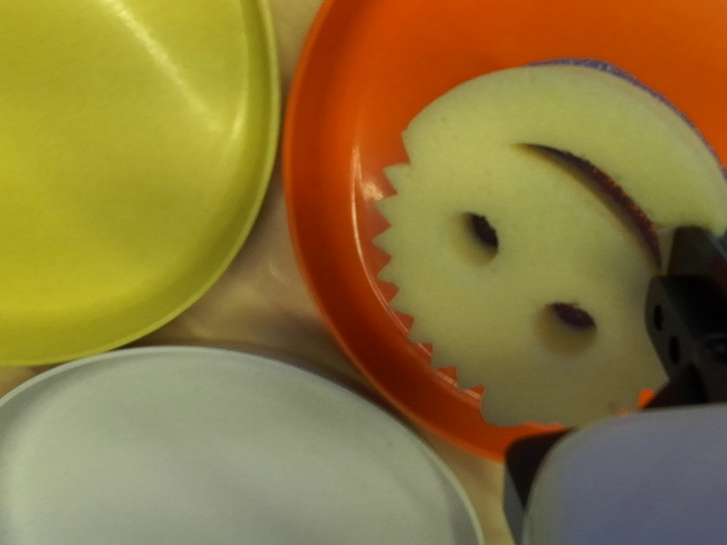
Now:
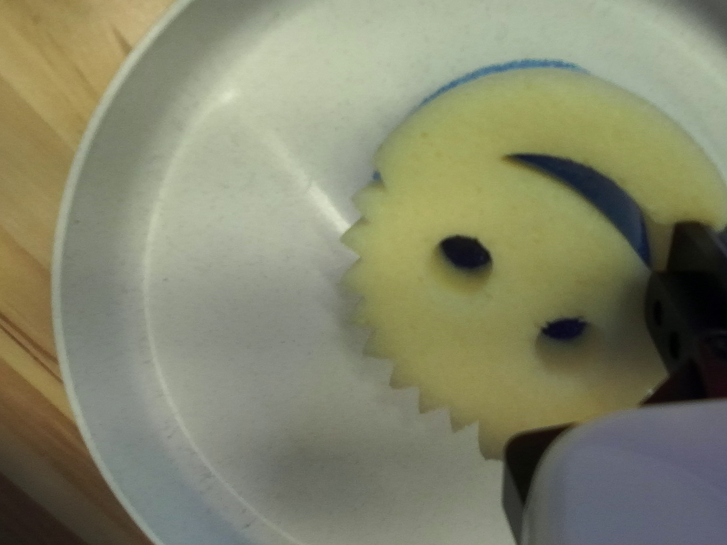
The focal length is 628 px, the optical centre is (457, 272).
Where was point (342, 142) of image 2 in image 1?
[114, 451]
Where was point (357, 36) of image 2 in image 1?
[107, 398]
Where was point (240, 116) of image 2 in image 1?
[48, 442]
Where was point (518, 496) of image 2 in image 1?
on the gripper
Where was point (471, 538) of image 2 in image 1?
out of view
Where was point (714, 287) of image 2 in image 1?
on the gripper
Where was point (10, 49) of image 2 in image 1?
out of view
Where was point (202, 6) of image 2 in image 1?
out of view
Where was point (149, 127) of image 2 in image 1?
out of view
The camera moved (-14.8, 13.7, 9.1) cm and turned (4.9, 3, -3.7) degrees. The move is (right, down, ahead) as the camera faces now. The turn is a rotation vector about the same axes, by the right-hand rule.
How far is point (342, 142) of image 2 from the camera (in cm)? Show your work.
Same point in image 1: (114, 451)
Lens distortion: small
With the camera's turn undone = (114, 451) rotated by (-4.9, -3, 3.7) degrees = (46, 492)
Disparity in y = 492 - 142 = 350 px
Pixels from centre = 492 - 272 = 220 px
Depth = (focal length · move down - pixels from centre · move ahead) / disparity = (628 · 13.7 - 220 · 9.1) / 350 = (8603.6 - 2002) / 350 = 6601.6 / 350 = 18.9 cm
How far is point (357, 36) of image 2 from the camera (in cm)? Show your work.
Same point in image 1: (107, 398)
Lens distortion: small
With the camera's turn undone = (107, 398) rotated by (-4.9, -3, 3.7) degrees = (45, 435)
Disparity in y = 435 - 36 = 399 px
Pixels from centre = 435 - 272 = 163 px
Depth = (focal length · move down - pixels from centre · move ahead) / disparity = (628 · 13.7 - 163 · 9.1) / 399 = (8603.6 - 1483.3) / 399 = 7120.3 / 399 = 17.8 cm
